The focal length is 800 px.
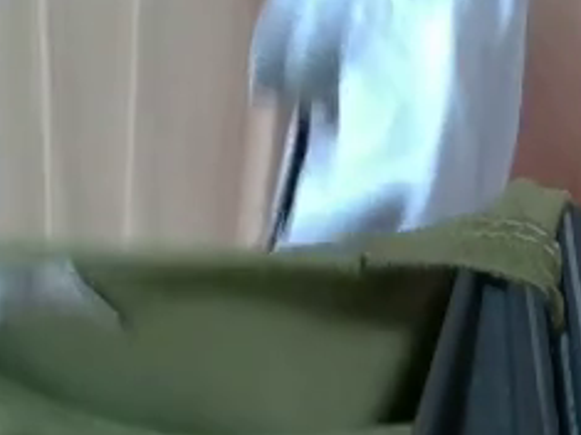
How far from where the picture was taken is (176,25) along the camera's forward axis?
74.5 cm

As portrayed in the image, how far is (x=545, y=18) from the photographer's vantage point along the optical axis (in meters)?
0.557

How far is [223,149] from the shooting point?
2.542 ft

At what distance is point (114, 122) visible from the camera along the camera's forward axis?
841mm

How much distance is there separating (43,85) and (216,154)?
8.69 inches

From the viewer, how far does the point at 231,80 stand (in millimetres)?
741

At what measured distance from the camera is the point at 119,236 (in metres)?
0.924

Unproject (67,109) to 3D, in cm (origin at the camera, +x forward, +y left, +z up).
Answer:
(87.8, 21.2, 10.5)

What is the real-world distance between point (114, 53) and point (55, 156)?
0.176 m

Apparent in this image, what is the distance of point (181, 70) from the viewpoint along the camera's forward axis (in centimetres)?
76.3

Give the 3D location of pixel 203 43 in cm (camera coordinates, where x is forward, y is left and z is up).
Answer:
(73.8, 6.9, 15.0)

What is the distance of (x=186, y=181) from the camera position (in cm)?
82.2

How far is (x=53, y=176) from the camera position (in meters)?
0.948

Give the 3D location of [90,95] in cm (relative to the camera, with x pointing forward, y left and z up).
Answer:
(84.6, 18.5, 11.7)
